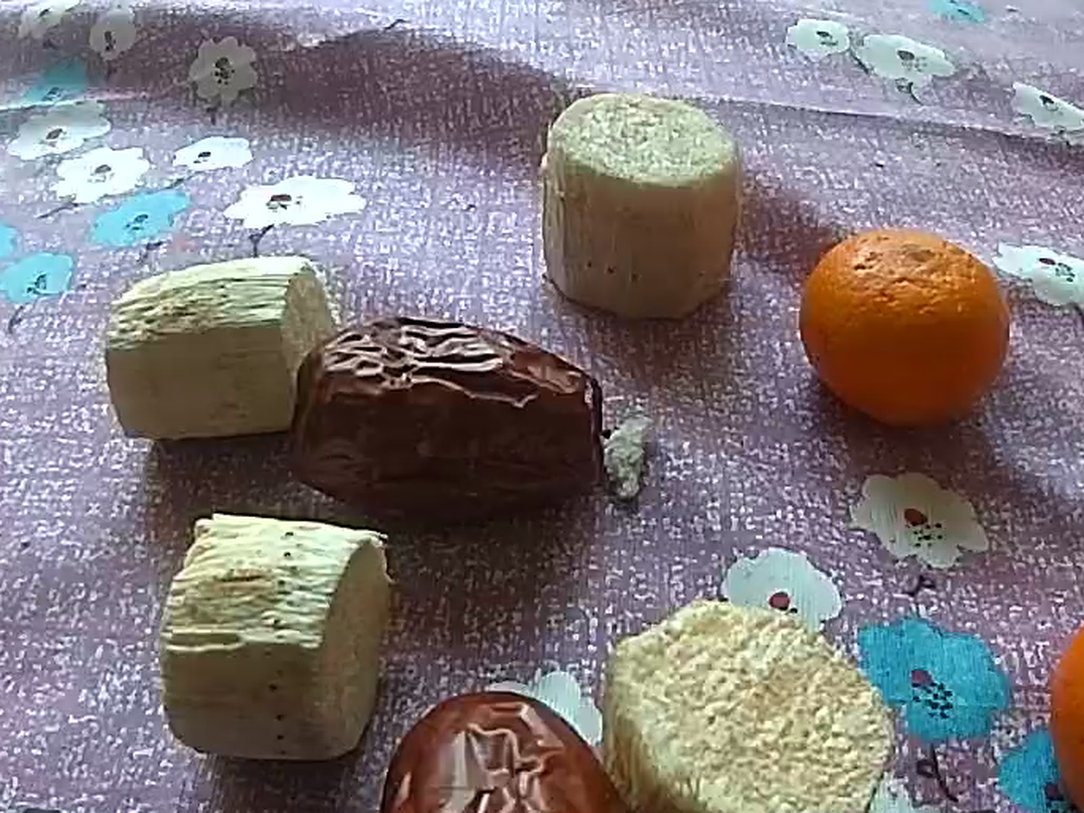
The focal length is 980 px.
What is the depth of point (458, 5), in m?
0.253
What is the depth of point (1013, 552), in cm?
14.0
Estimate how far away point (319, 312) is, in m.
0.149
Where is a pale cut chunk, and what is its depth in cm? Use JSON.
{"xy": [748, 750], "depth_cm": 9.8}
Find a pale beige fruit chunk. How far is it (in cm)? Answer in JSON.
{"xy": [642, 178], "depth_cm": 14.7}
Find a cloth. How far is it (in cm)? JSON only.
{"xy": [290, 19], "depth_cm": 21.2}
